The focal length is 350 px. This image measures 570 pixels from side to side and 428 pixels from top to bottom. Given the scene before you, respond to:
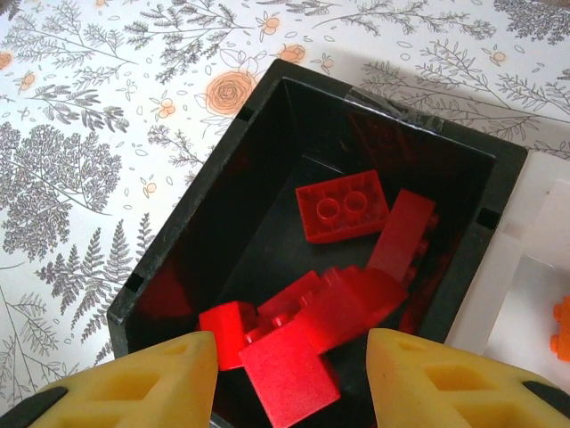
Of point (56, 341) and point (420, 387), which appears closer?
point (420, 387)

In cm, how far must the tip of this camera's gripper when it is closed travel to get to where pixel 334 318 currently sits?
6.7

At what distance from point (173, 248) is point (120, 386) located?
0.08 meters

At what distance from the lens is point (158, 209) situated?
0.24m

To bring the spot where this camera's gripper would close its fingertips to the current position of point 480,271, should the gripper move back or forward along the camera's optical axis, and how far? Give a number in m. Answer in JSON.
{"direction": "forward", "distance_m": 0.032}

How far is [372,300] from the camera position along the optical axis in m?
0.16

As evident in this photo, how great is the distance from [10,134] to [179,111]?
0.501 feet

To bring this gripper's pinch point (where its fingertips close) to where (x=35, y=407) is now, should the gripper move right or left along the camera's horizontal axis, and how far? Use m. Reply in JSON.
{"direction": "left", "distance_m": 0.044}

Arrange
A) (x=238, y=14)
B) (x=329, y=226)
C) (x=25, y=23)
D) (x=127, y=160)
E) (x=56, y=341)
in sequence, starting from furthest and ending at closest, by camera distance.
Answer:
1. (x=25, y=23)
2. (x=238, y=14)
3. (x=127, y=160)
4. (x=56, y=341)
5. (x=329, y=226)

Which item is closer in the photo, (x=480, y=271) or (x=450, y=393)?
(x=450, y=393)

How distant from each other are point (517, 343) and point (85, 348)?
254 mm

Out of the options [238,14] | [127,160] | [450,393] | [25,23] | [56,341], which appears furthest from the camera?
[25,23]

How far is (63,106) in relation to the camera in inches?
11.45

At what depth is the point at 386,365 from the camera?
7.7cm

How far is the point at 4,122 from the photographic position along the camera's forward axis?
29.6 cm

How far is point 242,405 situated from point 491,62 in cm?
27.1

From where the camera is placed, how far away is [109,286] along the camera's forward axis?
0.23m

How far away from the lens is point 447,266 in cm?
13.3

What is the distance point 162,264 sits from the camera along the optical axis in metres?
0.15

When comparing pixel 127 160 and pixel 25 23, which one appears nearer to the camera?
pixel 127 160

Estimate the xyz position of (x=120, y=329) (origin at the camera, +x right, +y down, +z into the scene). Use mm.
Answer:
(-70, 49, 145)

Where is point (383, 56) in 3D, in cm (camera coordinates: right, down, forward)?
(7.1, -11.6, 25.5)

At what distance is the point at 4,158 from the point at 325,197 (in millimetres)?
270

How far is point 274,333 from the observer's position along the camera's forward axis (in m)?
0.16

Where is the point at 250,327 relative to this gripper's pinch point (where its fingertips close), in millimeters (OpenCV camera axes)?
(-20, 24, 88)

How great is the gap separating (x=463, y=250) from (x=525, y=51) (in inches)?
7.58

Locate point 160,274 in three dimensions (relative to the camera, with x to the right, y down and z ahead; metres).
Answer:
(-0.055, 0.026, 0.150)
